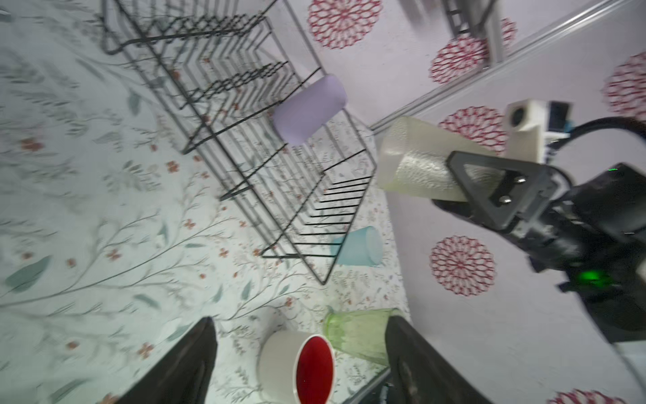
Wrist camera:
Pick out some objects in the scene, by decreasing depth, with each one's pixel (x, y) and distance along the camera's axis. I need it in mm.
1. light blue cup: [363, 246], 451 mm
2. purple cup: [295, 120], 440 mm
3. black wire rack: [220, 70], 425 mm
4. green cup: [359, 334], 379 mm
5. red and white cup: [295, 367], 282 mm

